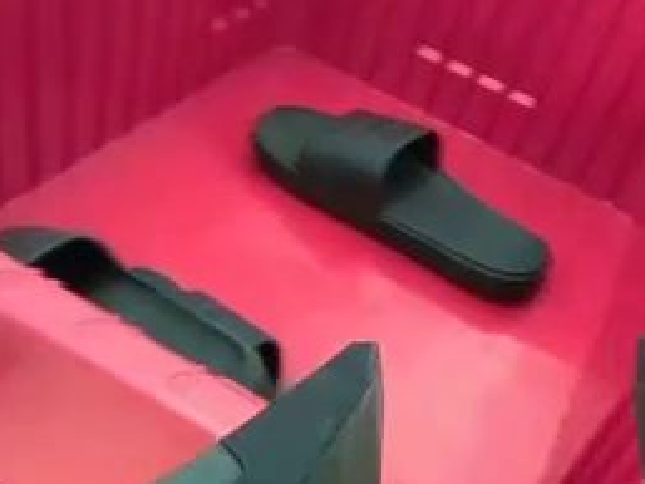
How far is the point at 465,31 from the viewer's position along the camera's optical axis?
71.5 cm

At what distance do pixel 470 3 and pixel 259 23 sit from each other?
19.4 centimetres

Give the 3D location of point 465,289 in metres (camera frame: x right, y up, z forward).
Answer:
(0.109, -0.036, 0.605)

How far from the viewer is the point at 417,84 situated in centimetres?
76.6

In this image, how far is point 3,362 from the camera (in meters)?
0.293

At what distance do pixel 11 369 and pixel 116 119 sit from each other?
37.6cm

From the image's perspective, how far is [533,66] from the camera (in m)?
0.695

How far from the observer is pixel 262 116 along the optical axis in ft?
2.202

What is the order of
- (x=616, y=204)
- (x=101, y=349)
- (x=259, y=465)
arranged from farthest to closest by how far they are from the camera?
(x=616, y=204) → (x=101, y=349) → (x=259, y=465)

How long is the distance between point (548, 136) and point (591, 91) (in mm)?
60

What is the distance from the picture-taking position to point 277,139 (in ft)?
2.141

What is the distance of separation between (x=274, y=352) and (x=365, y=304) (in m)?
0.147

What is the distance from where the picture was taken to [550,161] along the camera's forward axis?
0.728 m

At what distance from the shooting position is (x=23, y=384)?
0.294 metres

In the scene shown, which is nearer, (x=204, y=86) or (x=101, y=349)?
(x=101, y=349)

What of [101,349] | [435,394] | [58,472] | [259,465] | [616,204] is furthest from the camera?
[616,204]

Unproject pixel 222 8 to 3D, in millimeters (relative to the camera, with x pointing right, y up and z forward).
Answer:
(-80, 193, 689)

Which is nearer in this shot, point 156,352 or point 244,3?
point 156,352

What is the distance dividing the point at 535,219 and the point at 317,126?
204mm

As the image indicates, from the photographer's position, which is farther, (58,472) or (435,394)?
(435,394)

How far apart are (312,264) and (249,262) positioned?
0.045 m

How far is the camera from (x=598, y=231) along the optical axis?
688 millimetres

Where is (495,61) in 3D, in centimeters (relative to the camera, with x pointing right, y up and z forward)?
(15.6, 16.2, 71.3)
